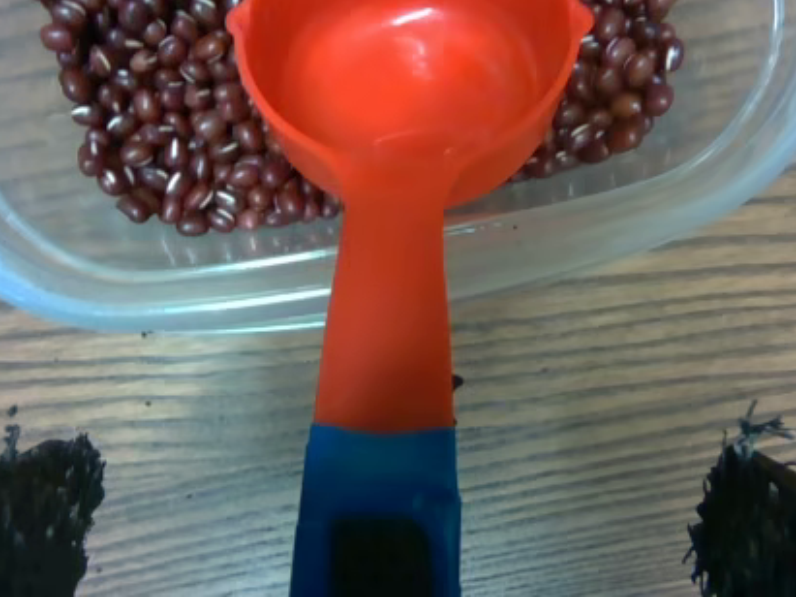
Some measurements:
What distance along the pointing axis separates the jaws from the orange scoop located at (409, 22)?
6.6 centimeters
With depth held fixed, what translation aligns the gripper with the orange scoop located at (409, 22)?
right by 0.0 centimeters / up by 5.9 centimeters
